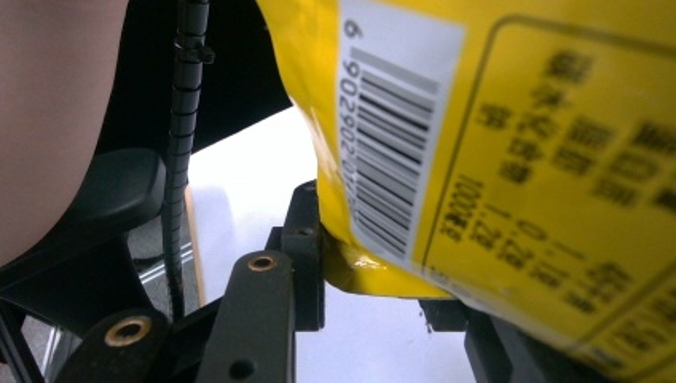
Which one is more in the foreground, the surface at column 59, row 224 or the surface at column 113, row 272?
surface at column 59, row 224
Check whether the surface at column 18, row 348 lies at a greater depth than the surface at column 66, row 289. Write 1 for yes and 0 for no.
1
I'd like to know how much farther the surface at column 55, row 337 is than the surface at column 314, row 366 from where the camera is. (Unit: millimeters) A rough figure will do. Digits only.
933
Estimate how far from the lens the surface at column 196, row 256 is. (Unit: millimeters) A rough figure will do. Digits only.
267
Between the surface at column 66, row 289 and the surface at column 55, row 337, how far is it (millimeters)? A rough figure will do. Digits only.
1208
